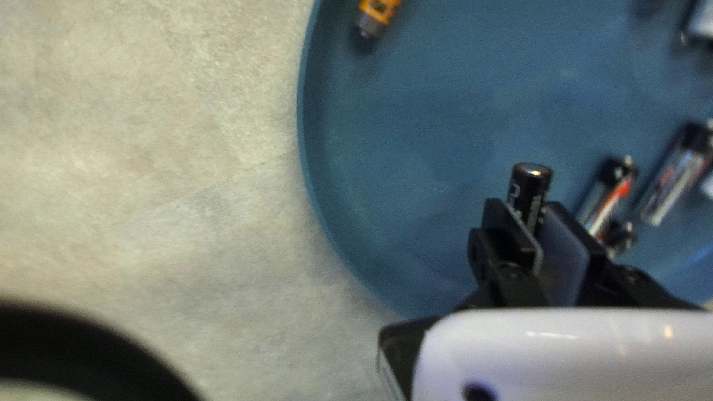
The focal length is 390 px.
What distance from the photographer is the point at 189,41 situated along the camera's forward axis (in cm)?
16.9

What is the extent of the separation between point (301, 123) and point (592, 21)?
131 mm

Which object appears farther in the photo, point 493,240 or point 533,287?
point 493,240

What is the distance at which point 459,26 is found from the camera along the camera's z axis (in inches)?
6.56

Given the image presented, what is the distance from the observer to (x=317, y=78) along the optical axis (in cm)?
16.5

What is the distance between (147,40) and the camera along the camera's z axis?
16.9cm

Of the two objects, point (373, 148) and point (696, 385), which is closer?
point (696, 385)

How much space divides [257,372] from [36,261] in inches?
5.76

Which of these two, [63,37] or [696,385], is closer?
[696,385]

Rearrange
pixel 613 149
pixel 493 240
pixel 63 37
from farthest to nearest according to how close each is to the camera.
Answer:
pixel 613 149
pixel 63 37
pixel 493 240

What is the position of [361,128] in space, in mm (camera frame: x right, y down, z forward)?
(5, -32, 186)

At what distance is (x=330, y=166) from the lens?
7.46 inches

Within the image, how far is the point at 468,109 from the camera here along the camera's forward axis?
0.600 ft

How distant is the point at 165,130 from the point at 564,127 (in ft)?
0.626

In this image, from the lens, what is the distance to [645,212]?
19.8 centimetres

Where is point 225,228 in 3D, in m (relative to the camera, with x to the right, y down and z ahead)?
(-0.068, 0.017, 0.212)

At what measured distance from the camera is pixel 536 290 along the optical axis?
0.105 m

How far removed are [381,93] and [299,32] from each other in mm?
44

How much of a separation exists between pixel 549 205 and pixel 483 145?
5.6cm

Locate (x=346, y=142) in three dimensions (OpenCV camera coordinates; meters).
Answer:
(-0.003, -0.026, 0.188)

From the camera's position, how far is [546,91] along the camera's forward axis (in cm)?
18.0

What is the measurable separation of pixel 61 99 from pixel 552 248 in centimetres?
21.5

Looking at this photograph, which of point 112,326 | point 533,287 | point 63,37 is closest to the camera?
point 533,287
